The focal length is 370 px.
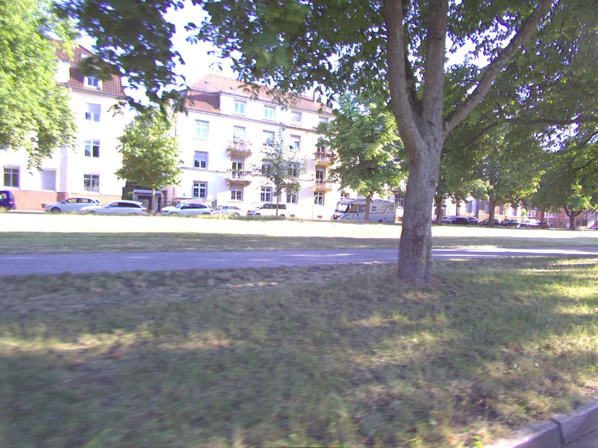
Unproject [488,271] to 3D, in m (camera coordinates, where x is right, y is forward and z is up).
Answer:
(4.15, 7.94, -1.00)

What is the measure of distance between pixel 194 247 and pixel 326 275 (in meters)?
4.61

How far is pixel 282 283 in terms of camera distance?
5896 millimetres

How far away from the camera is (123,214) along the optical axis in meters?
26.3

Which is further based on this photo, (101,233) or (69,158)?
(69,158)

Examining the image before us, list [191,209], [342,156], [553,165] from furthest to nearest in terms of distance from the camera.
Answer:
[342,156]
[191,209]
[553,165]

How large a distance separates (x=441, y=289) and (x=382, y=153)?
94.5 ft

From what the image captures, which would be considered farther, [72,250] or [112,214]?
[112,214]

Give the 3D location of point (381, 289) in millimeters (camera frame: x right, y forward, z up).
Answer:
(1304, 5757, -992)

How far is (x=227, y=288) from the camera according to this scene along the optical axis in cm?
561

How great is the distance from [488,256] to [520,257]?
1.13 meters

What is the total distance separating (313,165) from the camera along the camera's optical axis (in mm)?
48885

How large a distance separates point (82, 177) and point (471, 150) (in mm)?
37371

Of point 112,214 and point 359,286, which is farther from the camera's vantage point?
point 112,214

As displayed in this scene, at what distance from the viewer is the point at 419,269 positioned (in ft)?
20.1

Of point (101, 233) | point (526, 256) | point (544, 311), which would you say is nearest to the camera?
point (544, 311)

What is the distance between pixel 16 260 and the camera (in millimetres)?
6281

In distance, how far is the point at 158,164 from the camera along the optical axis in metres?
26.5

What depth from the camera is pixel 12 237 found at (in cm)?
1032

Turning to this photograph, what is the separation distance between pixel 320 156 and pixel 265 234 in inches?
1328

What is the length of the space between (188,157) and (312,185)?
15.7 metres

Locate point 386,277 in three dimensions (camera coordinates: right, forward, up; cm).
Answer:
(154, 639, -90)

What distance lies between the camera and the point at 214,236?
43.6 ft
